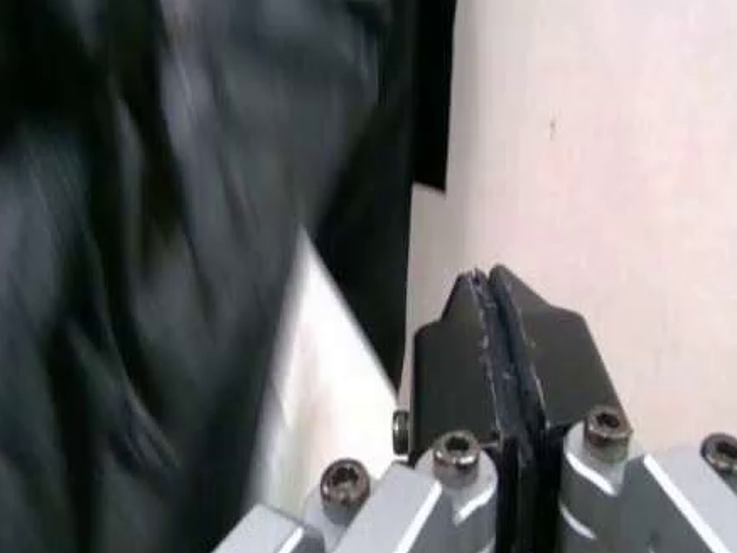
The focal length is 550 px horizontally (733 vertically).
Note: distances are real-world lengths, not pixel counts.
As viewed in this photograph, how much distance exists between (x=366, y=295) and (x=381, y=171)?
6.7cm

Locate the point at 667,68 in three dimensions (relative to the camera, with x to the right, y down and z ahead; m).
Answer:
(0.197, -0.103, 0.346)

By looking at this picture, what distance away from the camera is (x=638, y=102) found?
0.354m

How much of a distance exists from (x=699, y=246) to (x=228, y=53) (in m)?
0.335

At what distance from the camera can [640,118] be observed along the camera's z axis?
356 millimetres

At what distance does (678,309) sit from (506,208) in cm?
13.5

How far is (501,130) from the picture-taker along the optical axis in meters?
0.380

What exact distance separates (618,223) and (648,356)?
0.258ft

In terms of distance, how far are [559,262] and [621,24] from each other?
126mm

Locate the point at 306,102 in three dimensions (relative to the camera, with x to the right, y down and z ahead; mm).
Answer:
(-40, -86, 371)

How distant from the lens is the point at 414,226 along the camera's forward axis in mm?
407

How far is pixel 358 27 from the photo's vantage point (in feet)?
1.143

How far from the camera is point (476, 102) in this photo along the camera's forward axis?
0.382 metres

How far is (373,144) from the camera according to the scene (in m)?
0.359

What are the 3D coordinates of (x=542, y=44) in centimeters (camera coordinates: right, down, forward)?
(11.7, -11.7, 36.3)

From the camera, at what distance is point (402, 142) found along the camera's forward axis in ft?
1.144

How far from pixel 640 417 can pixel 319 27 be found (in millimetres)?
310

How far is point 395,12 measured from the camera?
334mm
